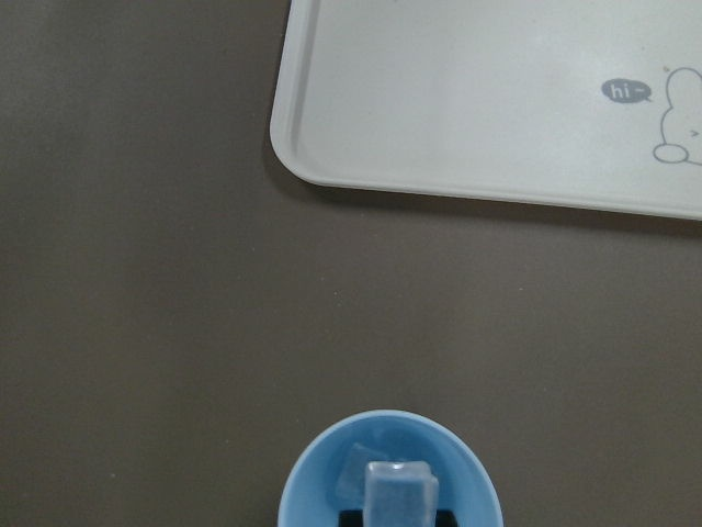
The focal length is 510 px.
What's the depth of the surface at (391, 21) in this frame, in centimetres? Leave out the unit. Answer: 31.6
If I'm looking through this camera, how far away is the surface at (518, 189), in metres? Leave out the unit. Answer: 0.285
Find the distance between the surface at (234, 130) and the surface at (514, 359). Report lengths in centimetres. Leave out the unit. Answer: 20.6
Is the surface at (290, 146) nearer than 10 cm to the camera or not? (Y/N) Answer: N.
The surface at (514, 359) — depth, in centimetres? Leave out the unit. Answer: 26.4
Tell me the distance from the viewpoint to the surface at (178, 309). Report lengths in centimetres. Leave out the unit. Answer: 27.8
